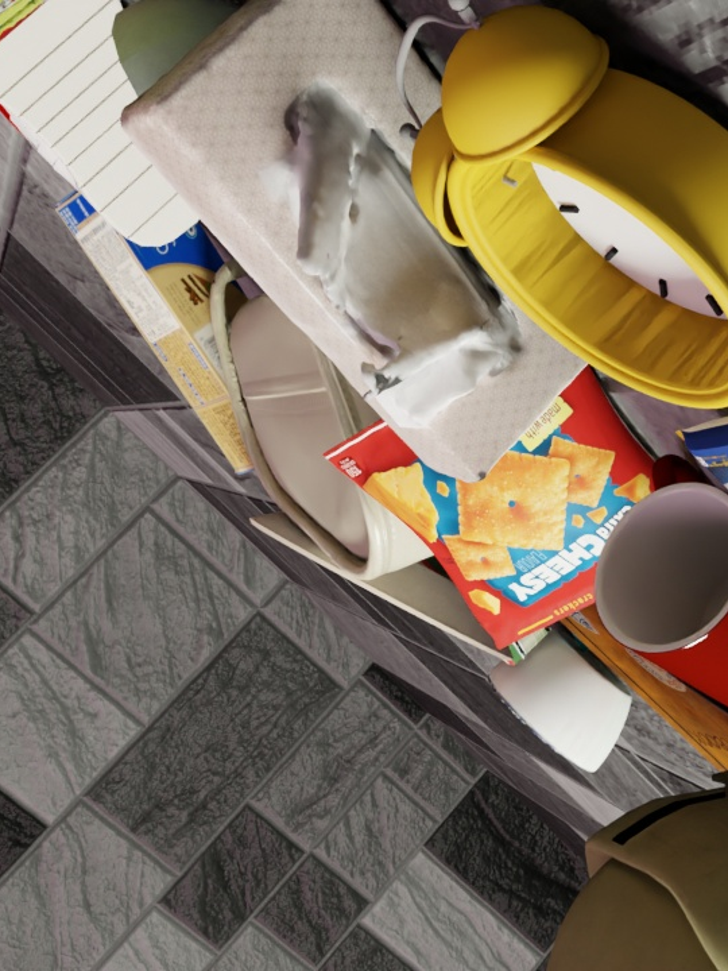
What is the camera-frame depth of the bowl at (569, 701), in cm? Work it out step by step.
Edges: (497, 665), (605, 761)
Physical span across the view ≈ 11.5 cm
Span in the image = √((605 − 497)² + (761 − 665)²) = 144 px
Focal length ≈ 1240 px
Depth = focal length × physical span / span in the image = 1240 × 11.5 / 144 = 99.0 cm
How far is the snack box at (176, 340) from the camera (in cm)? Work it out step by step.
Edges: (65, 197), (251, 469)
Physical span across the view ≈ 21.3 cm
Span in the image = √((251 − 65)² + (469 − 197)²) = 330 px
Depth = focal length × physical span / span in the image = 1240 × 21.3 / 330 = 80.0 cm
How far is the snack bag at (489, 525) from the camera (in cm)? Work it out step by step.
Edges: (382, 422), (529, 636)
Physical span across the view ≈ 12.2 cm
Span in the image = √((529 − 382)² + (636 − 422)²) = 260 px
Depth = focal length × physical span / span in the image = 1240 × 12.2 / 260 = 58.2 cm
